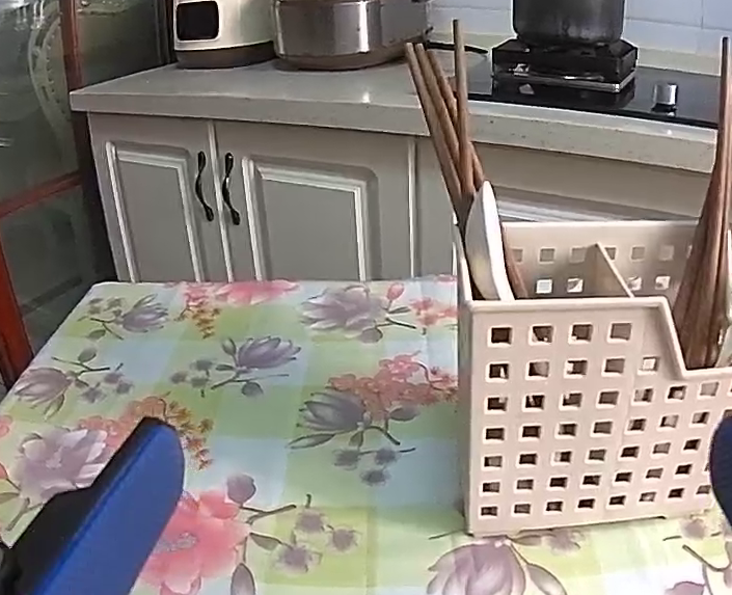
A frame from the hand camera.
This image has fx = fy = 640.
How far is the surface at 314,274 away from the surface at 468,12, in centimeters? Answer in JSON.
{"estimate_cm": 70}
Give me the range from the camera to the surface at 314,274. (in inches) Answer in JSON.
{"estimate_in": 43}
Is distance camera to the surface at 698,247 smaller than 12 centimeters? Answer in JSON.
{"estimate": false}
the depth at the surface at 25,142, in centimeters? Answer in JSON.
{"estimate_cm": 130}
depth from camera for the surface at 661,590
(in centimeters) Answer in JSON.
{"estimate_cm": 28}
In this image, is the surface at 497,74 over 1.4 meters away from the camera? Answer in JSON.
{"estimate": false}
